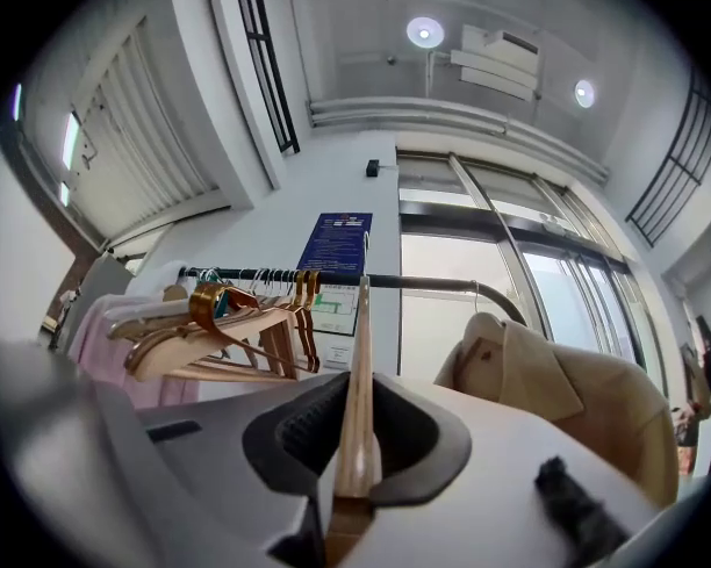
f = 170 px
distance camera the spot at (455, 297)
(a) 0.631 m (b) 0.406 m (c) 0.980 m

(c) 0.980 m

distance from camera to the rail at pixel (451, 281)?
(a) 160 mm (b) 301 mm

(b) 301 mm

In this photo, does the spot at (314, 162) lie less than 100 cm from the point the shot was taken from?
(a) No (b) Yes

(a) No

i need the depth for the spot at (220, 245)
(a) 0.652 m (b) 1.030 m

(b) 1.030 m

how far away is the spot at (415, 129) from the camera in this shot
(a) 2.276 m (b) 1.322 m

(a) 2.276 m

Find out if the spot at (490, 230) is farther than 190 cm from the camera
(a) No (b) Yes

(a) No

